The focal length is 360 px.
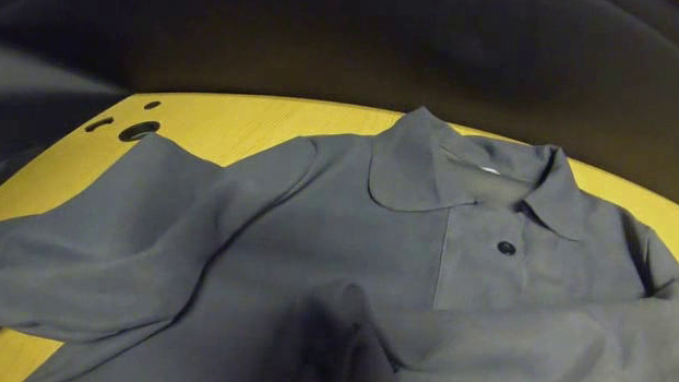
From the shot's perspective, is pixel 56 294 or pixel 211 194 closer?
pixel 56 294

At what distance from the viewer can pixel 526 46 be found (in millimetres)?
291

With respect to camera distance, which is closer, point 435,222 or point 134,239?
point 134,239

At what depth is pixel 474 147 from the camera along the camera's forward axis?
13.29 inches

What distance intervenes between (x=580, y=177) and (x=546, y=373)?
30.1 cm

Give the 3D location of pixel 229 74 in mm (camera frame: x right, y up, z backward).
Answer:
(-133, 177, -418)

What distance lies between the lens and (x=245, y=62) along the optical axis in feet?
1.295

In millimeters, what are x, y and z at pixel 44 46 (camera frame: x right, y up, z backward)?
(-418, 290, -344)

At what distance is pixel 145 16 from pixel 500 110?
430 millimetres

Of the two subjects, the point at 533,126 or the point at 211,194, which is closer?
the point at 211,194

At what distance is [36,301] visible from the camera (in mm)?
147

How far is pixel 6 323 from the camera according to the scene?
13.1cm

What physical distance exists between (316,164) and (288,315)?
14.4cm

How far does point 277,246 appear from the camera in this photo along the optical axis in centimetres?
22.7

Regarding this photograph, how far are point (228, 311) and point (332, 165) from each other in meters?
0.159

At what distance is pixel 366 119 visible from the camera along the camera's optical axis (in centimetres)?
39.8

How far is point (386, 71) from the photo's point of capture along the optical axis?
37.2 centimetres

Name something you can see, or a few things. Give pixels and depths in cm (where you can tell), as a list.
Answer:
- bunched sleeve (334, 338)
- yellow table (247, 127): 36.7 cm
- grey collared shirt (465, 295): 19.6 cm
